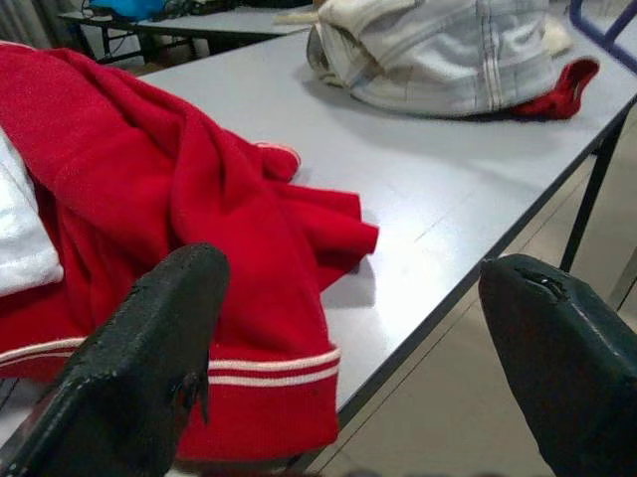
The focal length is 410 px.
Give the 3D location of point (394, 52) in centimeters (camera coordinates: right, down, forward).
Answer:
(7.6, -19.1, 40.9)

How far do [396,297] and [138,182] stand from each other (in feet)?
0.471

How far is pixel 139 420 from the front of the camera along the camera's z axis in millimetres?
60

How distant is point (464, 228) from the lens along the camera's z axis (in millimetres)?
267

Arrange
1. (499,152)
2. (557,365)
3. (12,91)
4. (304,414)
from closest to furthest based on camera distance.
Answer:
(557,365) → (304,414) → (12,91) → (499,152)

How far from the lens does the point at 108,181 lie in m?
0.186

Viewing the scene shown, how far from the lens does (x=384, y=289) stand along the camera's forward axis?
22.5cm

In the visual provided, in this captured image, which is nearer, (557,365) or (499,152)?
(557,365)

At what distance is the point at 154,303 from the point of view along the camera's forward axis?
0.224 feet

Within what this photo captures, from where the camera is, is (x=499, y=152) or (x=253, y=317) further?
(x=499, y=152)

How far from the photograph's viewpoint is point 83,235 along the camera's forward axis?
0.181 metres

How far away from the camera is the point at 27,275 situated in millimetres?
170

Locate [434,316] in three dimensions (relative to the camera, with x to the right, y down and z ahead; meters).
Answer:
(0.061, 0.042, 0.215)

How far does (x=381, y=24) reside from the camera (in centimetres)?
41.0

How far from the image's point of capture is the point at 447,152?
360mm

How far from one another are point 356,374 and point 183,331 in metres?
0.125

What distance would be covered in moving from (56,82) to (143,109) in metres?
0.066

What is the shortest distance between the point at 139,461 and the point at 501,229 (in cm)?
25.2

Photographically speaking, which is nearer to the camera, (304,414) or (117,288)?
(304,414)

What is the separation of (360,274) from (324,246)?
27 mm

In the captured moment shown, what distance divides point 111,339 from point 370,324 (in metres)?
0.157

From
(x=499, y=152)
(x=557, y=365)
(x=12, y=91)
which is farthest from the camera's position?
(x=499, y=152)

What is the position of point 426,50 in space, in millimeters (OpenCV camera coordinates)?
(104, -185, 392)
